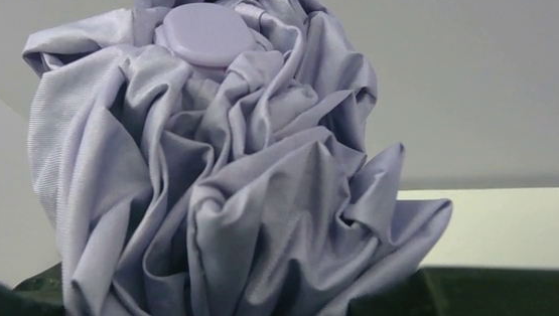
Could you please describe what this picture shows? A bunched-up piece of pale purple fabric with a smooth, rounded lilac piece near its top fills much of the view, in front of a plain grey background.
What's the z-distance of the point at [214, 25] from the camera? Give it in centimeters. In this image, the depth of the point at [214, 25] is roughly 8.4cm.
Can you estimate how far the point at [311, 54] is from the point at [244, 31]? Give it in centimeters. distance from the point at [244, 31] to the point at [311, 54] is roughly 1.5cm
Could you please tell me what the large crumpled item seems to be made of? It seems to be made of a thin, slightly shiny fabric.
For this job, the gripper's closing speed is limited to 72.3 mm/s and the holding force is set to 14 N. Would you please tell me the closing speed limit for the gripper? 72.3 mm/s
